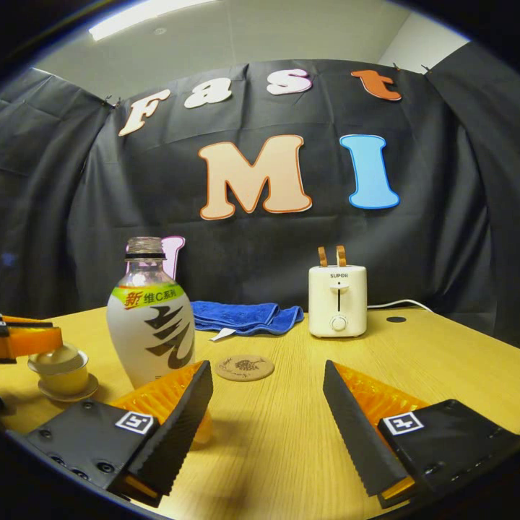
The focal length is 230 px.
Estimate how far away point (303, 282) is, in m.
0.835
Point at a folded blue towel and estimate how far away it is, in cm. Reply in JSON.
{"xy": [245, 315], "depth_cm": 63.1}
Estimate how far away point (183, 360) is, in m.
0.152
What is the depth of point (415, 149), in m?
0.735
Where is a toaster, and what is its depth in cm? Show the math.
Pixel: (338, 300)
Edges: (307, 292), (367, 291)
Apparent size = √((367 - 307)² + (292 - 291)²) = 60 px
True size ≈ 14.2 cm
Distance = focal length · true size / apparent size = 230 · 14.2 / 60 = 54.4 cm
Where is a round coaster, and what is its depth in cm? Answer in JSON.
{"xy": [244, 367], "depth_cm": 36.1}
